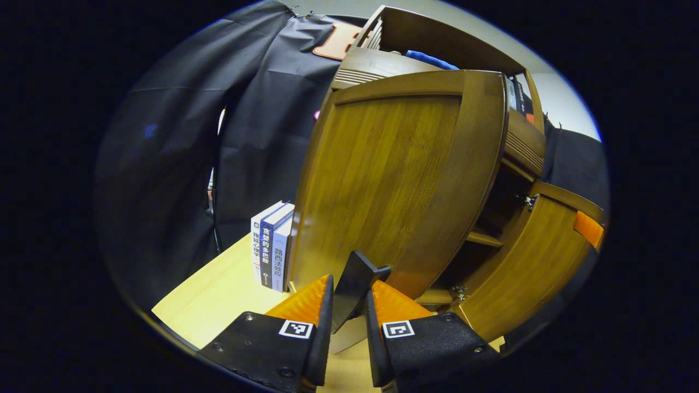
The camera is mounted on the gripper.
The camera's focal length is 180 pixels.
* **light wooden table (x, y):** (218, 295)
* **viewer distance to the point at (262, 114):** 51 cm
* **the point at (331, 172) observed depth:** 25 cm
